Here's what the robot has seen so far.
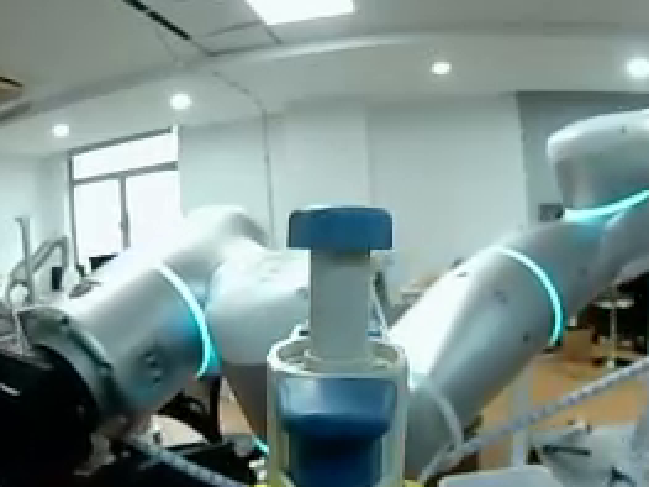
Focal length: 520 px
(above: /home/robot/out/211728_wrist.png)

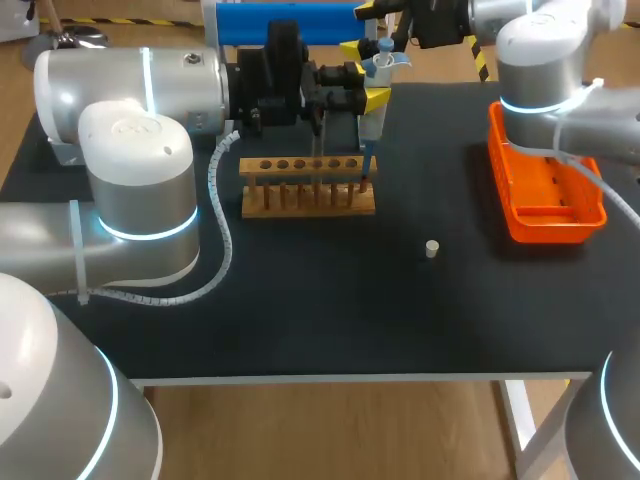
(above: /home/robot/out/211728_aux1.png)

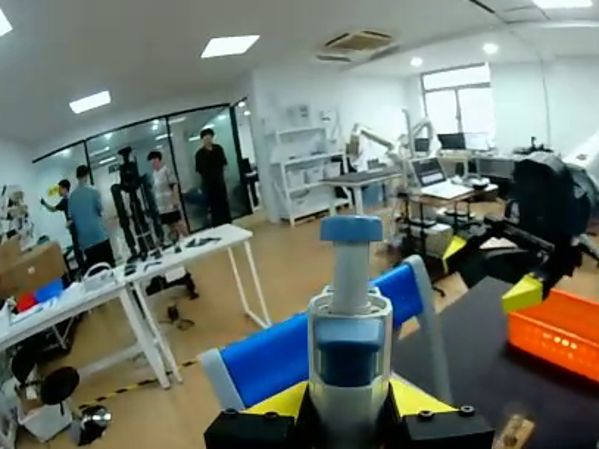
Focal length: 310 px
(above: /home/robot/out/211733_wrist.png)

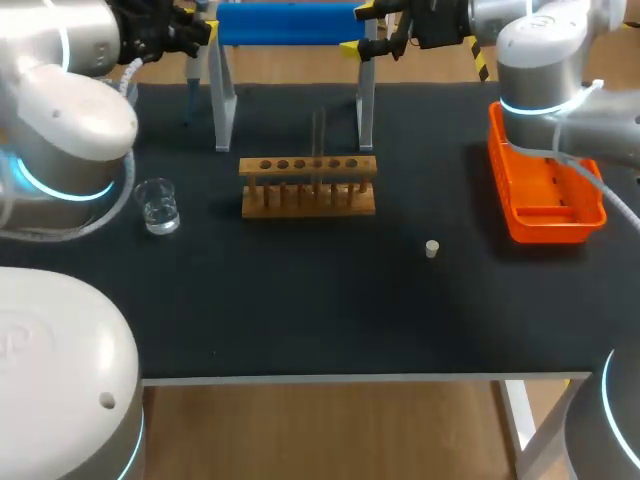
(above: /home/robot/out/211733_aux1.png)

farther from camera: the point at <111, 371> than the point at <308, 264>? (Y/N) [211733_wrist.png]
N
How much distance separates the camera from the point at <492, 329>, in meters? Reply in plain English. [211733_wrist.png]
0.58m from the camera.
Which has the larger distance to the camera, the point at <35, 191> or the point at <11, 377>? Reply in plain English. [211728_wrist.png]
The point at <35, 191>, I'd say.
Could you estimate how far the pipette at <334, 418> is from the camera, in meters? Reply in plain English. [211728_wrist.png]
I'd say 0.08m.
